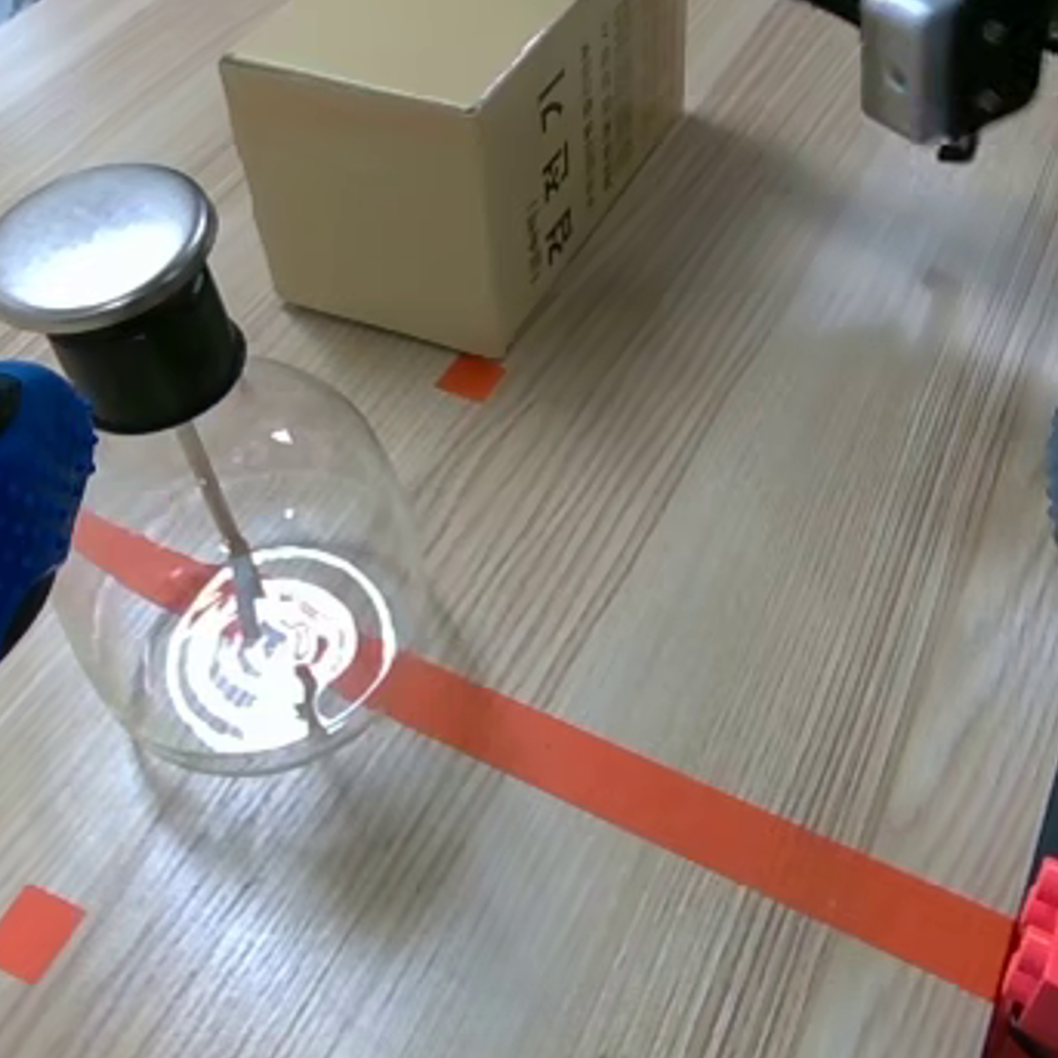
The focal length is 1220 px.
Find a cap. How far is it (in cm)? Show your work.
Position in the image: (90, 263)
Endpoints: (79, 175), (136, 431)
Size in pixels = √((136 − 79)² + (431 − 175)²) = 262 px
Physical size ≈ 5.6 cm
Distance from the camera = focal length × physical size / size in pixels = 1220 × 5.6 / 262 = 26.1 cm
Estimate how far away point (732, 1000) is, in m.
0.268
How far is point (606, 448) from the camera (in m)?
0.391
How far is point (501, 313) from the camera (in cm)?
41.4
